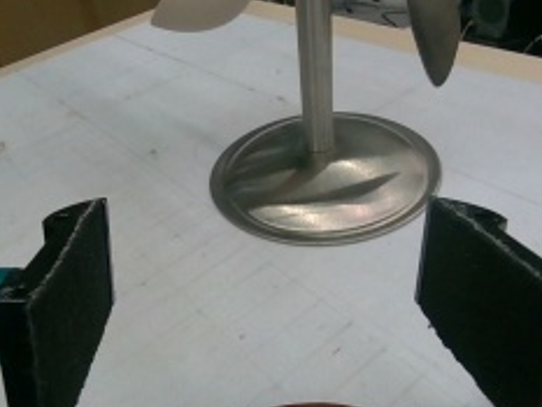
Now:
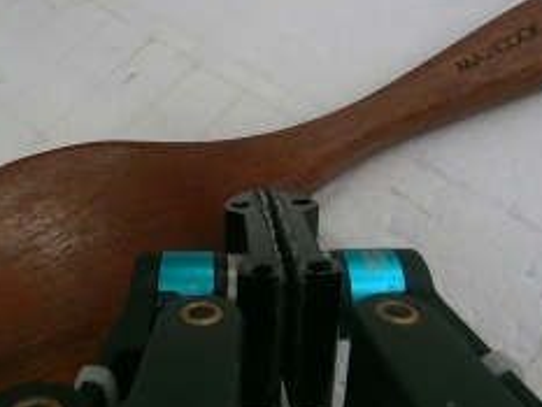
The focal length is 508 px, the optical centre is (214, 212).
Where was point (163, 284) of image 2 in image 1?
out of view
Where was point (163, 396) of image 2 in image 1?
on the gripper
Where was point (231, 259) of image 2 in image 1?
out of view
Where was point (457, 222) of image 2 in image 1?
out of view
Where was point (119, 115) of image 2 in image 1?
[331, 378]
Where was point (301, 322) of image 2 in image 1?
on the gripper
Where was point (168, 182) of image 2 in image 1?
out of view
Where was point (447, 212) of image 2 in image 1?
out of view
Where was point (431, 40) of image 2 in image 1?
out of view
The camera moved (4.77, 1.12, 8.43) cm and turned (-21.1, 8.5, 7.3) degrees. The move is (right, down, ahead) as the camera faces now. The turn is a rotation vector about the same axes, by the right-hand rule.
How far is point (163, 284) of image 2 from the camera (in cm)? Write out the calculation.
Match in image 1: out of view, so can't triangulate
Estimated depth ≈ 7.6 cm
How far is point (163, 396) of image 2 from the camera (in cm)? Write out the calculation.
Match in image 1: it moves with the camera, so can't triangulate
Estimated depth ≈ 5.2 cm
